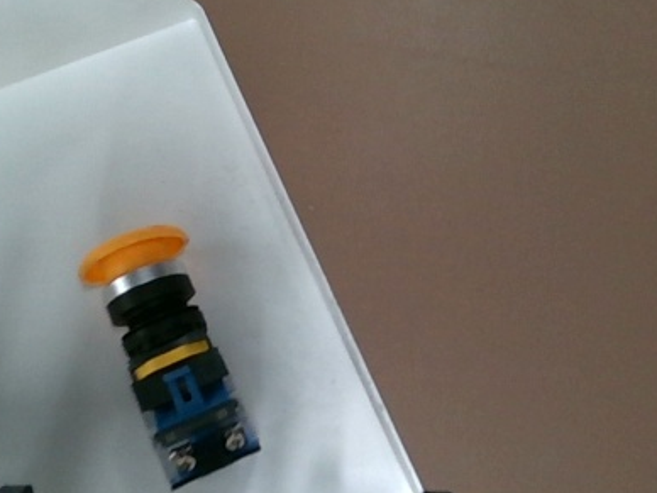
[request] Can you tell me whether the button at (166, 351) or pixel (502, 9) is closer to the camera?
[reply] the button at (166, 351)
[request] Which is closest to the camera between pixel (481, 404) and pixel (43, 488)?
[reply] pixel (43, 488)
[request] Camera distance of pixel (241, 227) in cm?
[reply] 24.4 cm
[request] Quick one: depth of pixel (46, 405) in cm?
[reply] 22.2 cm
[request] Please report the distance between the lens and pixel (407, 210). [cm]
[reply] 47.1 cm
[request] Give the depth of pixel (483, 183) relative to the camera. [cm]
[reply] 48.1 cm
